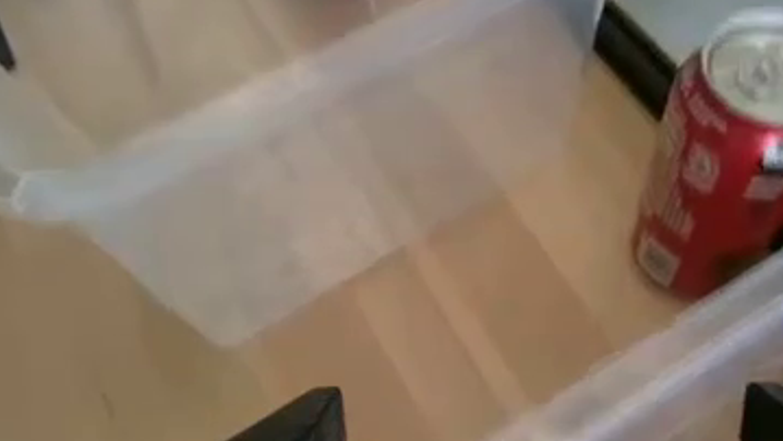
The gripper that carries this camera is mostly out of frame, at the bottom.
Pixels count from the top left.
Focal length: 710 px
**Does the red cola can at pixel (757,114) lie on the left-hand or right-hand side of the gripper?
(A) right
(B) left**
A

**remaining TCP advance to the red cola can at pixel (757,114)?
(A) 85 millimeters
(B) 156 millimeters
(C) 47 millimeters**
B

**Which way, up or down in the wrist camera picture, should the jaws move so they point straight at the red cola can at pixel (757,114)?
(A) up
(B) down**
A

